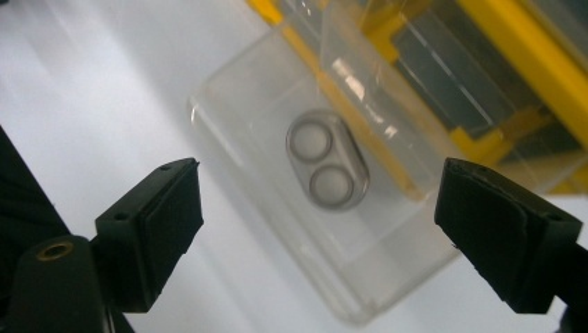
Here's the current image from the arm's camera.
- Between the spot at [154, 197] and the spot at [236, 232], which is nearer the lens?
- the spot at [154, 197]
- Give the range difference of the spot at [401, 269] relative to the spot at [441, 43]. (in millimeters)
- 101 mm
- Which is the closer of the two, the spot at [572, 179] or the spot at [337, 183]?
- the spot at [572, 179]
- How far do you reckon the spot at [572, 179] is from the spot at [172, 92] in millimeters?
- 328 mm
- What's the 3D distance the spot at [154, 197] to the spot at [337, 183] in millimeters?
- 239 mm
